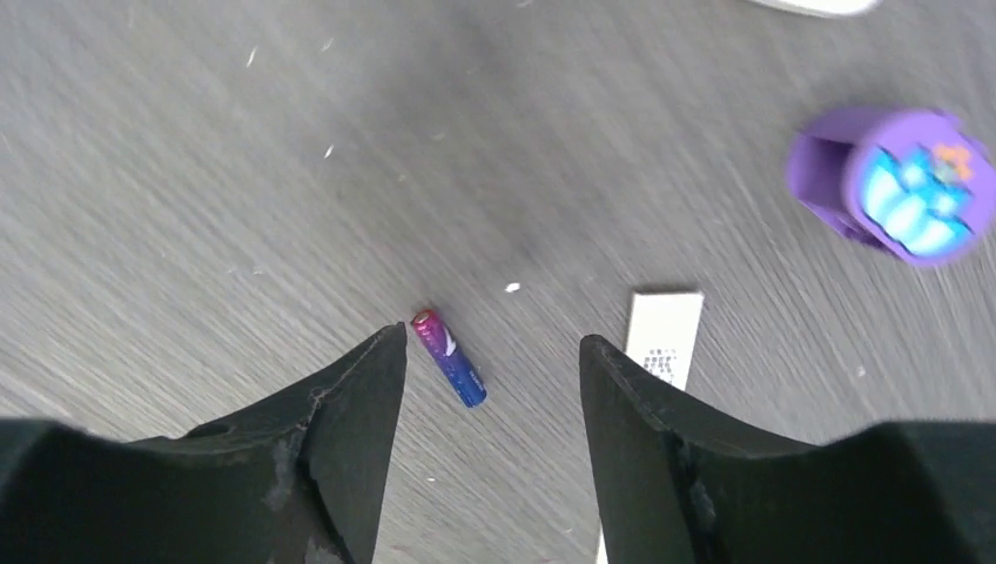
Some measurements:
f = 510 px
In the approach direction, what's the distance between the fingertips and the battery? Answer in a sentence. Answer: For the fingertips to be even with the battery, the arm must advance 23mm.
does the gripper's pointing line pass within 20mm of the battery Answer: no
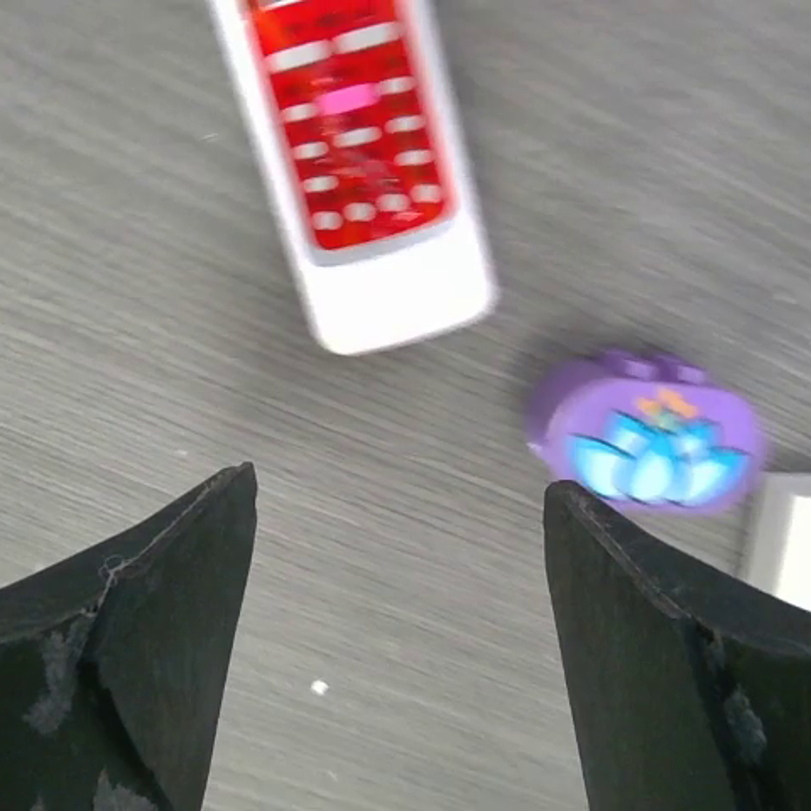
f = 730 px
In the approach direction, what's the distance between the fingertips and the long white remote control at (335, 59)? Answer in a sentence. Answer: For the fingertips to be even with the long white remote control, the arm must advance 111mm.
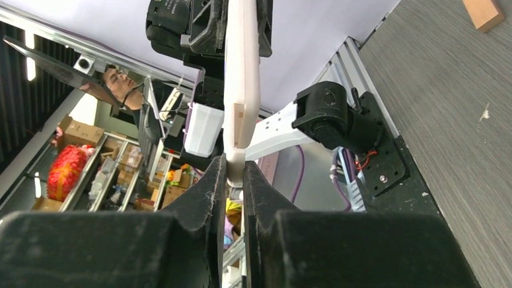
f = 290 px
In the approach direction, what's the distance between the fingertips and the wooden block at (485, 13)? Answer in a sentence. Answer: For the fingertips to be even with the wooden block at (485, 13), the arm must advance 259mm.
